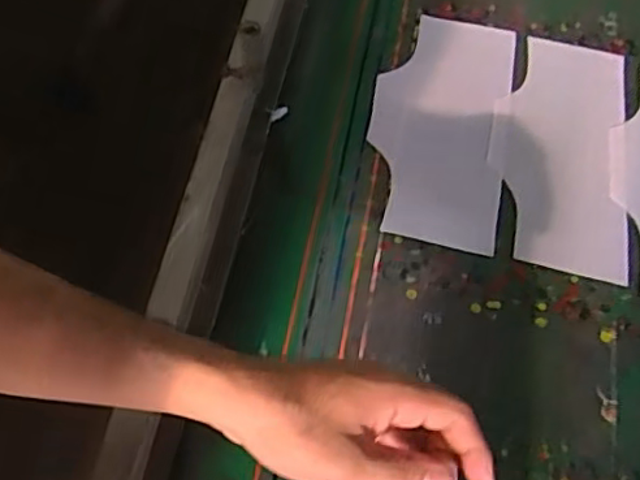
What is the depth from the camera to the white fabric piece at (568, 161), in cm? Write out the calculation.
Edge pixels: (554, 41), (560, 271)
Actual span across the view ~ 23.1 cm
Span in the image = sqrt((560 - 554)**2 + (271 - 41)**2) = 230 px
Focal length ~ 730 px
Distance from the camera = focal length * actual span / span in the image = 730 * 23.1 / 230 = 73.3 cm
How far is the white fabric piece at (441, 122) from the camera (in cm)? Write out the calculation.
Edge pixels: (451, 21), (424, 241)
Actual span across the view ~ 22.3 cm
Span in the image = sqrt((451 - 424)**2 + (241 - 21)**2) = 222 px
Distance from the camera = focal length * actual span / span in the image = 730 * 22.3 / 222 = 73.3 cm
